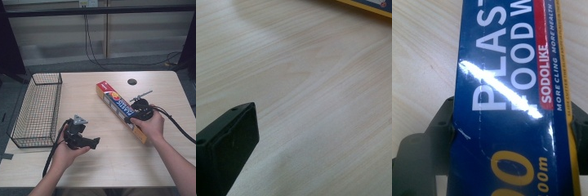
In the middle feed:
What's farther from the viewpoint: pixel column 204, row 104 or pixel column 217, row 130?
pixel column 204, row 104
ok so pixel column 310, row 90 and pixel column 384, row 171, which one is further away from the camera in this shot
pixel column 310, row 90
i need the depth for pixel column 356, row 118
Give it in cm. Just the number.
16.1
